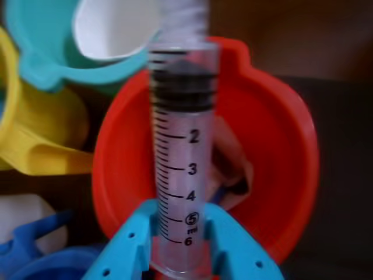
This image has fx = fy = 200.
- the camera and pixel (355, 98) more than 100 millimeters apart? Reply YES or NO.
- YES
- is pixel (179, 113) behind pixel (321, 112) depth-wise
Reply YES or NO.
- NO
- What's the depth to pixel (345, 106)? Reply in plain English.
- Roughly 215 millimeters from the viewpoint.
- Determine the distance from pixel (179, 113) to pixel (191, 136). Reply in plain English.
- 11 millimeters or so.
